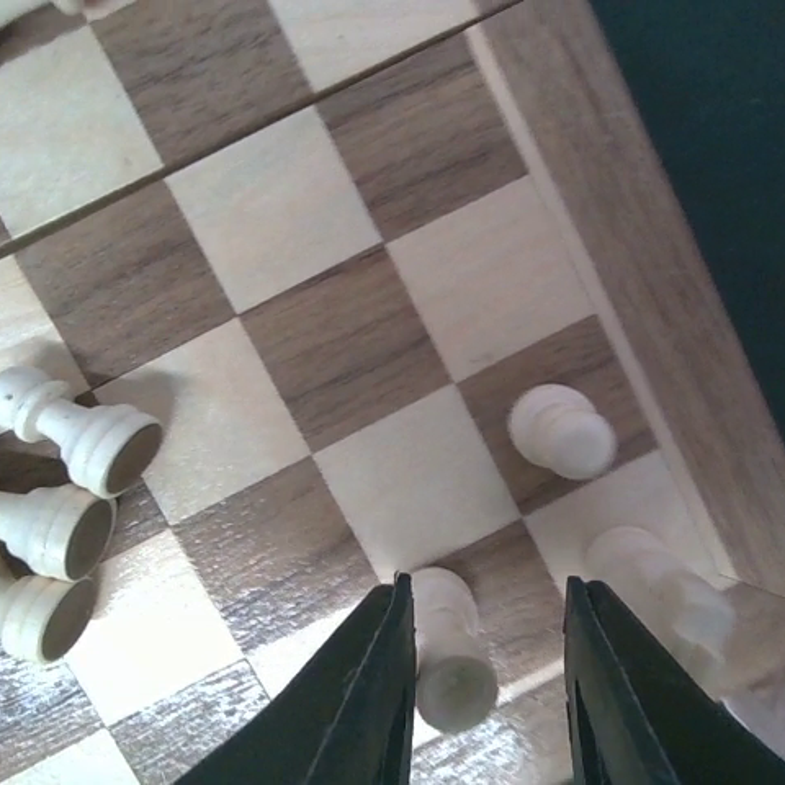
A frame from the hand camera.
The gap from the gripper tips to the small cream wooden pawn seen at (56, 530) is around 3 inches.
